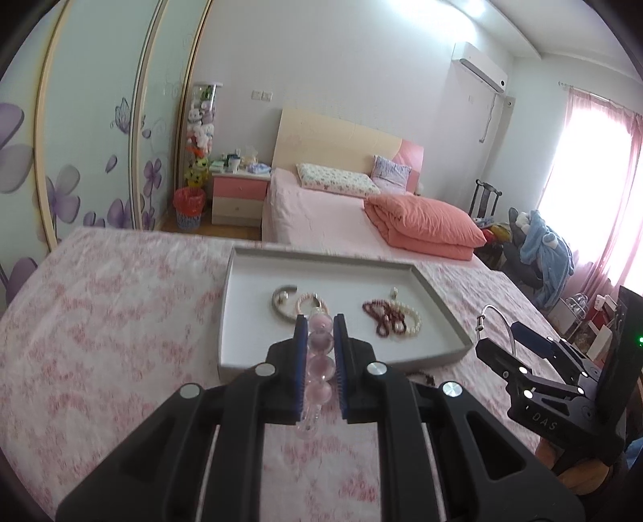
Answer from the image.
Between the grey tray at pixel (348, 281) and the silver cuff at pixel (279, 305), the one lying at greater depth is the grey tray.
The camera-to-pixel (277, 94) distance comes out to one hundred seventy-two centimetres.
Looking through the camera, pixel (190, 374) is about twenty centimetres away.
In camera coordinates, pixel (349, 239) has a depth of one hundred twenty-six centimetres.
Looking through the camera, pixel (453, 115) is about two hundred nine centimetres away.
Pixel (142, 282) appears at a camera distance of twenty-eight centimetres.
